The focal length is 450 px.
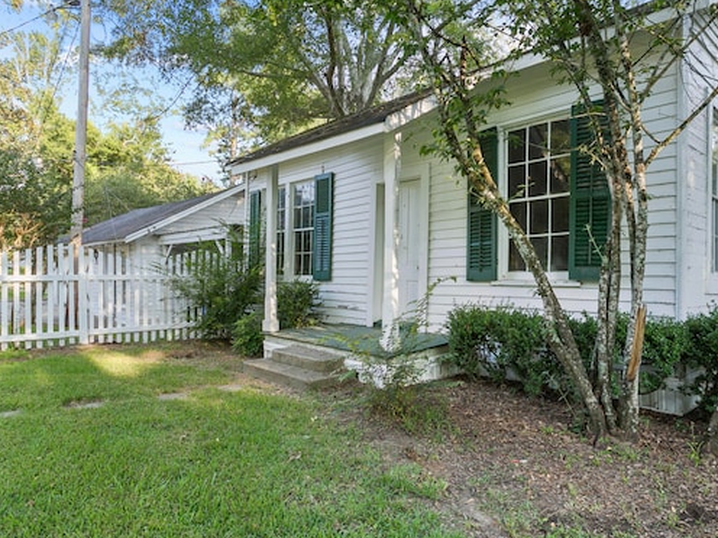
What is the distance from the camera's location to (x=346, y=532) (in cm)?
219

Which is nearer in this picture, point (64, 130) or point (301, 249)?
point (301, 249)

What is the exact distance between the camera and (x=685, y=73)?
4265mm

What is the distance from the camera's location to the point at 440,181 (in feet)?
20.0

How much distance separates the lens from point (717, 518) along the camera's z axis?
7.67ft

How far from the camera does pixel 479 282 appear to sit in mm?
5596

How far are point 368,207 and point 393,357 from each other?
3408 mm

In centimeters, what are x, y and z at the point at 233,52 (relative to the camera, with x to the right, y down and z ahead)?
(-316, -548, 1162)

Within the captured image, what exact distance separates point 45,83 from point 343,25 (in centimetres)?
1988

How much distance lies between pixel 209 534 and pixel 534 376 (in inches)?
126

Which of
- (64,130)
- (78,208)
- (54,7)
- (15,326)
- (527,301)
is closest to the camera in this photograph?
(527,301)

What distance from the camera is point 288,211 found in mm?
8677

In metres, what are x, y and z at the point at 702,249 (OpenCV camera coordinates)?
(3.47, -0.20, 4.46)

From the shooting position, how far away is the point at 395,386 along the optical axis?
388cm

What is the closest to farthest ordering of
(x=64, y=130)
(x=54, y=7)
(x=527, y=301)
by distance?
(x=527, y=301) < (x=54, y=7) < (x=64, y=130)

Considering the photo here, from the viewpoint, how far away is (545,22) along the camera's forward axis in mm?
3695

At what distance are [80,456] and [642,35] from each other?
600 centimetres

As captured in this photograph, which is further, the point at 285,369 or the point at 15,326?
the point at 15,326

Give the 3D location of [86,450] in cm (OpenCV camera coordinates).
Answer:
(-188, 126, 314)

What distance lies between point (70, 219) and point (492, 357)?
349 inches

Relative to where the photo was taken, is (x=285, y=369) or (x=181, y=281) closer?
(x=285, y=369)

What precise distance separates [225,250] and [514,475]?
788cm

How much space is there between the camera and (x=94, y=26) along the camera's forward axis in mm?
12256
